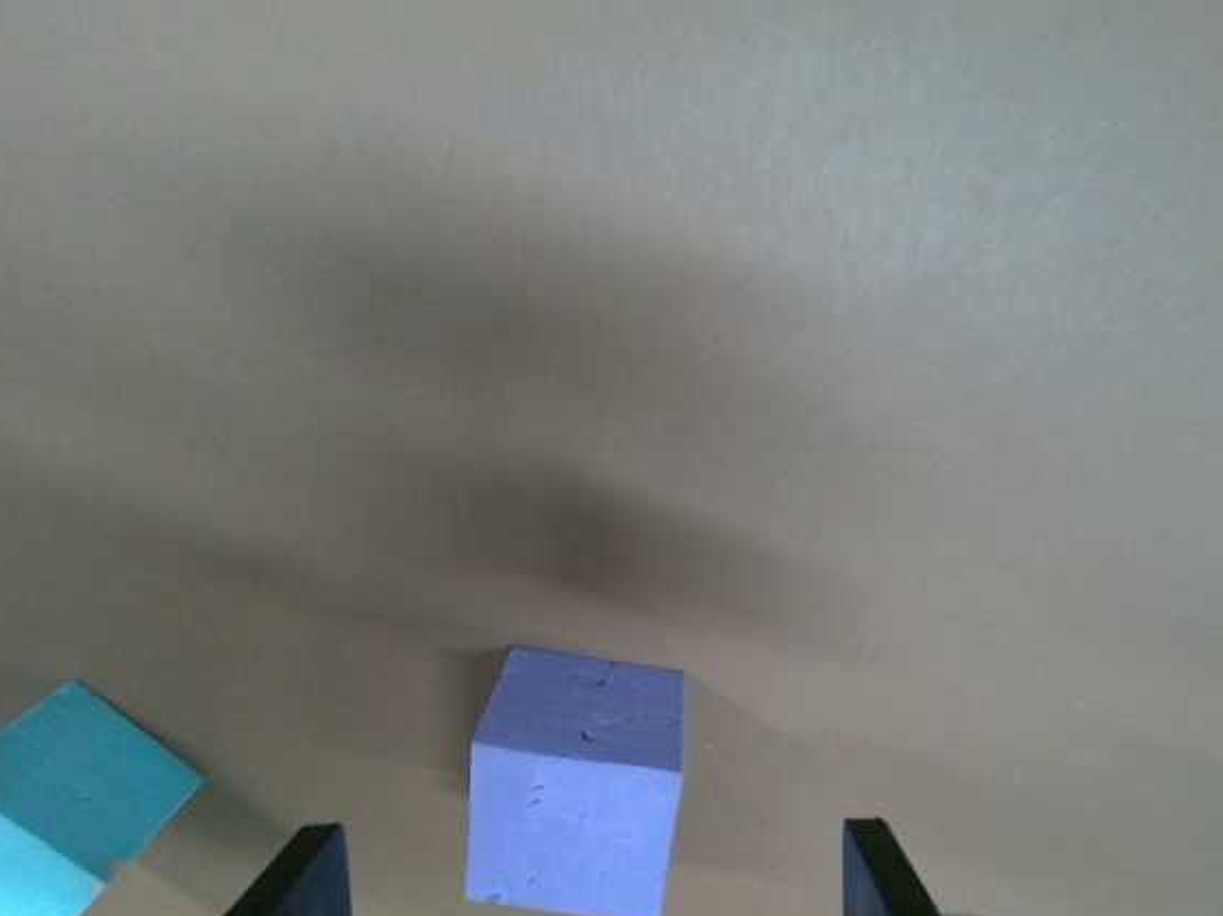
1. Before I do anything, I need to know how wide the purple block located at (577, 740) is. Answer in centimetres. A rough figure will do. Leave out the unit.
6
